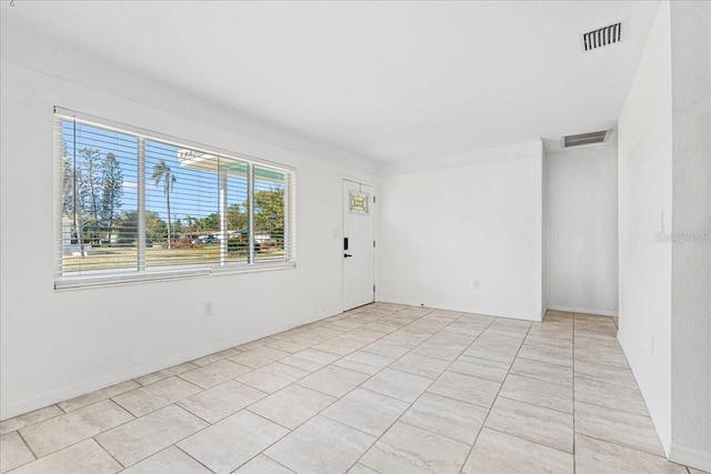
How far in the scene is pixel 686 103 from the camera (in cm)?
174

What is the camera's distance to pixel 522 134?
14.6 feet

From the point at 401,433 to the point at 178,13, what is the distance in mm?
2957

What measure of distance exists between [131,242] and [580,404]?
379 cm

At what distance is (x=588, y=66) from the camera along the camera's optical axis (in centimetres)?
267

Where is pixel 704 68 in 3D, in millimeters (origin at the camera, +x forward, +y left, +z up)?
(1709, -1822, 881)

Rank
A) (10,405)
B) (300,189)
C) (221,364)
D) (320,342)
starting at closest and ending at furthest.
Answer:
1. (10,405)
2. (221,364)
3. (320,342)
4. (300,189)

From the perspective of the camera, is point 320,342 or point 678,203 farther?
point 320,342

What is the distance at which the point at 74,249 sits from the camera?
2521mm

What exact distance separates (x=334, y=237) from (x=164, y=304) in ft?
8.49

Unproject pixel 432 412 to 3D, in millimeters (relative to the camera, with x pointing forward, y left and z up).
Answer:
(2268, -534, -1215)

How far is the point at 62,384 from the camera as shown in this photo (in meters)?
2.40

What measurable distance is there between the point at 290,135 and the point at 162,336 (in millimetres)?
2759

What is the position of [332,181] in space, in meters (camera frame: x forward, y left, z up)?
(5.02, 0.35, 0.85)

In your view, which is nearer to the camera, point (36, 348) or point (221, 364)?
point (36, 348)

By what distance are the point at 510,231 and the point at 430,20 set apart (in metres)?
3.64

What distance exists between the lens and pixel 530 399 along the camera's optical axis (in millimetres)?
2447

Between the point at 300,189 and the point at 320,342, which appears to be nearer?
the point at 320,342

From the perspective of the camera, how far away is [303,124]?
13.3ft

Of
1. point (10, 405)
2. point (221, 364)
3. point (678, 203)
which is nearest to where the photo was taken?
point (678, 203)

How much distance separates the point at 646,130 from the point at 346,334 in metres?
3.46

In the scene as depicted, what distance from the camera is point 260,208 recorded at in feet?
13.2

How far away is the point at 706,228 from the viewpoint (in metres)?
1.70
